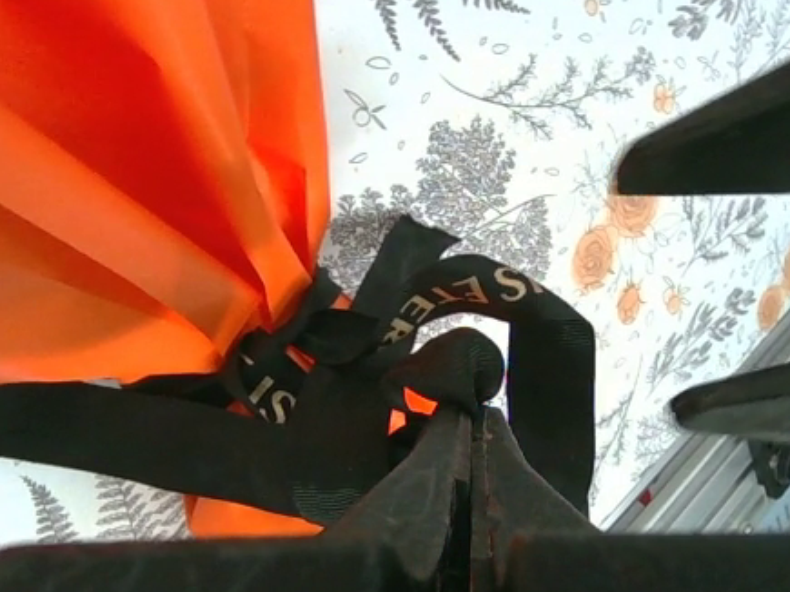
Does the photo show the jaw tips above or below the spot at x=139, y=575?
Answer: Above
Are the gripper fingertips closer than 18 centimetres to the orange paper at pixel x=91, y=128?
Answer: Yep
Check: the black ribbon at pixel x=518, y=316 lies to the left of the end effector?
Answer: Nope
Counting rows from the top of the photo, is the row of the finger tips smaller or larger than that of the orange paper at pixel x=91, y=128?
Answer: Larger
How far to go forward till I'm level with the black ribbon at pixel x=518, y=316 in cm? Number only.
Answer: 4.5
